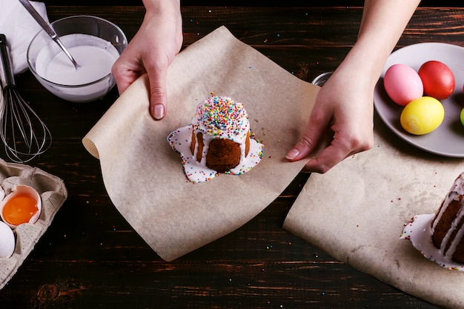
(1) Estimate, in the real 3D scene, the distance from the pink egg at x=402, y=84 to the red egg at x=436, y=79. (Unit: millimetres)
Solution: 47 mm
(2) What is the distance between the camera and the yellow egg at x=422, y=115 in millimetres?
Solution: 876 mm
(3) How far apart are the small baked cake at x=216, y=141 and the glass bowl at x=85, y=52 in real space, point to point in millimetres?
Solution: 235 mm
(4) At what distance from the camera does the parchment paper sheet at x=160, y=167 appear in millimetres?
Solution: 861 mm
(5) Where along the depth axis is the pink egg at x=402, y=84, counting from the camera in millimetres?
Solution: 902 mm
